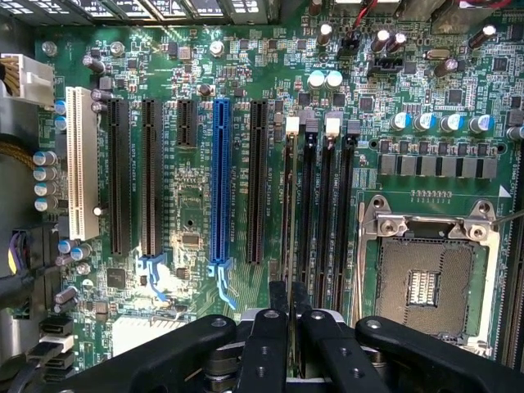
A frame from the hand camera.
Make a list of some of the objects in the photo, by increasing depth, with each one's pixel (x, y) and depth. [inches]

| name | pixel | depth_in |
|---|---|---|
| cylindrical capacitor | [488, 31] | 6.0 |
| cylindrical capacitor | [381, 38] | 6.2 |
| cylindrical capacitor | [395, 42] | 6.2 |
| cylindrical capacitor | [325, 32] | 6.3 |
| cylindrical capacitor | [478, 124] | 6.4 |
| black expansion slot | [349, 144] | 6.4 |
| cylindrical capacitor | [399, 121] | 6.5 |
| cylindrical capacitor | [333, 80] | 6.6 |
| cylindrical capacitor | [316, 79] | 6.6 |
| black expansion slot | [259, 109] | 6.8 |
| white expansion slot | [82, 123] | 6.9 |
| black expansion slot | [151, 110] | 6.9 |
| cylindrical capacitor | [94, 65] | 6.9 |
| black expansion slot | [118, 113] | 7.0 |
| cylindrical capacitor | [40, 158] | 7.3 |
| cylindrical capacitor | [40, 173] | 7.3 |
| cylindrical capacitor | [47, 188] | 7.4 |
| cylindrical capacitor | [82, 251] | 7.5 |
| cylindrical capacitor | [50, 202] | 7.5 |
| cylindrical capacitor | [70, 293] | 7.7 |

